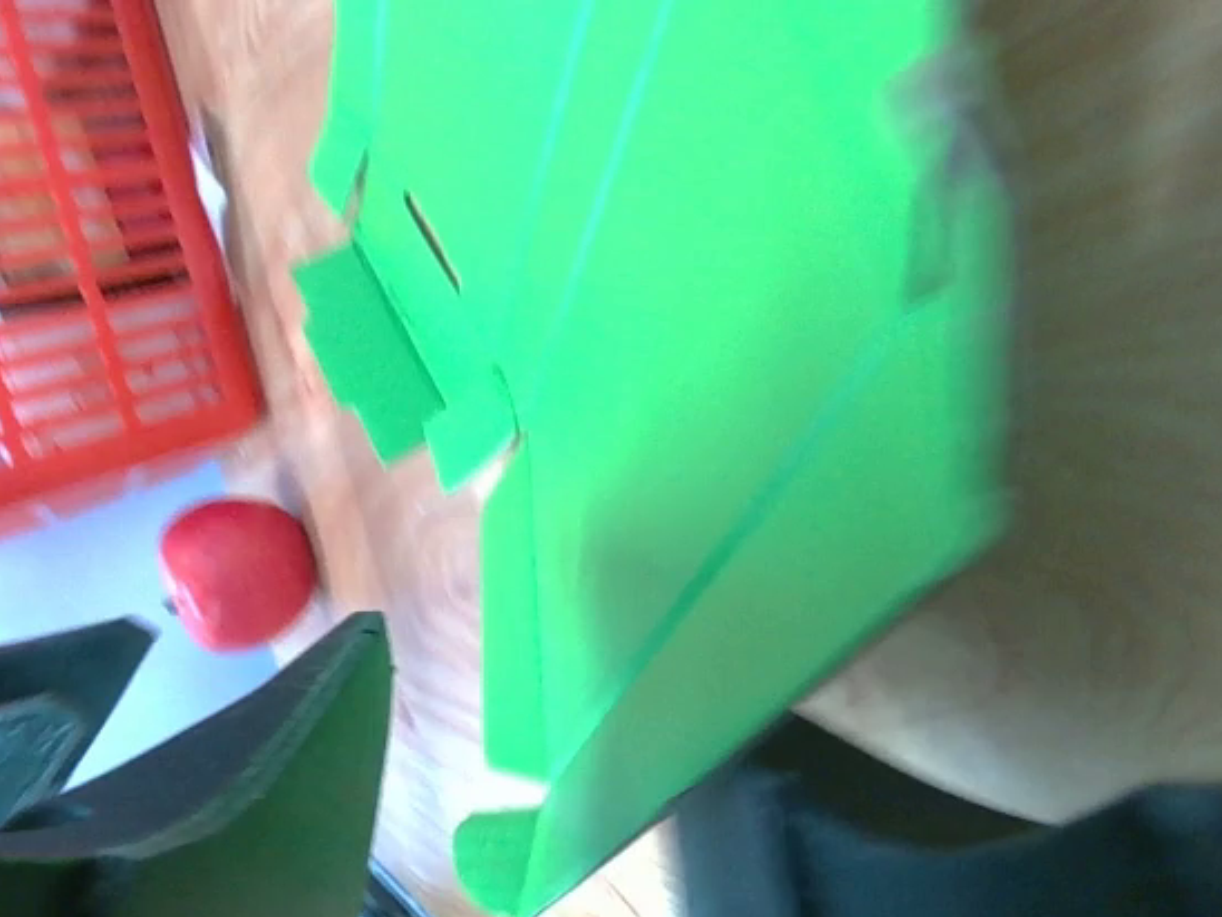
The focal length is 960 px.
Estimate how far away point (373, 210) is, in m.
0.256
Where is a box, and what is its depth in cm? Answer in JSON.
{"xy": [703, 335], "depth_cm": 13.0}
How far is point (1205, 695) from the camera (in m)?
0.097
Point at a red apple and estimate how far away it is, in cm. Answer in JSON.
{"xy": [239, 570], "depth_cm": 45.1}
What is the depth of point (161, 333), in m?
0.453
